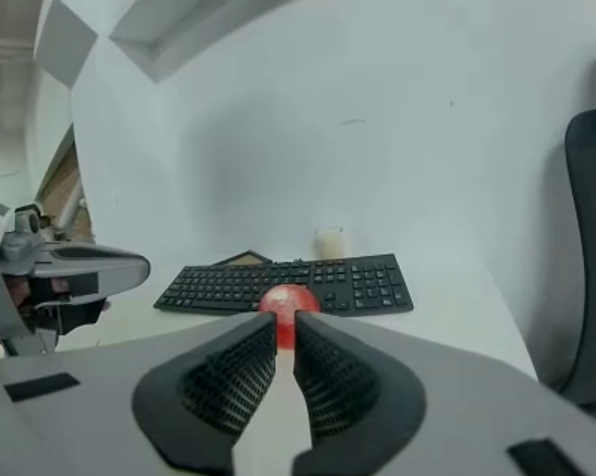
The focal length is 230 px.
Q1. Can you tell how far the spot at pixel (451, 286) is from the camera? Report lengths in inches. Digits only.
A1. 13.4

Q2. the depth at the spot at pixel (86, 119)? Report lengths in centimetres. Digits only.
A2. 53.0

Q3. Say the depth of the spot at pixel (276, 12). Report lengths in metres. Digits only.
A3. 0.355

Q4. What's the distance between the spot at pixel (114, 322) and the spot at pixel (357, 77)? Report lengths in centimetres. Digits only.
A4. 69.3

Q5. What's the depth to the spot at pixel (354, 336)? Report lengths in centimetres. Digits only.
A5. 8.8

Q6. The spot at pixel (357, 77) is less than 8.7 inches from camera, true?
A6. no

